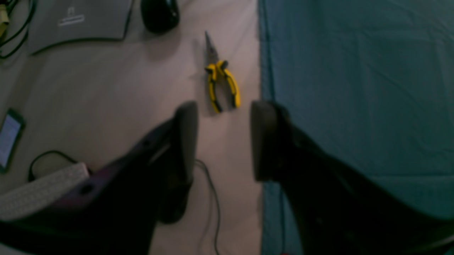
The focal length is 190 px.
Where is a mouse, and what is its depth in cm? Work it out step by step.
Location: (159, 15)
Opposite edges: (142, 17), (179, 17)
Apparent span = 179 - 142 = 37 px
Actual span ≈ 7.4 cm
Distance from the camera = focal length × actual span / apparent span = 190 × 7.4 / 37 = 38.0 cm
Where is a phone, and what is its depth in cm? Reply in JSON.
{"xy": [9, 138], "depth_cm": 44.5}
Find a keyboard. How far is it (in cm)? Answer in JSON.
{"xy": [39, 191], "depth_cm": 37.6}
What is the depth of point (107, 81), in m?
0.414
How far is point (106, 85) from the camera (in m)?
0.413
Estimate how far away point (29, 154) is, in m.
0.429
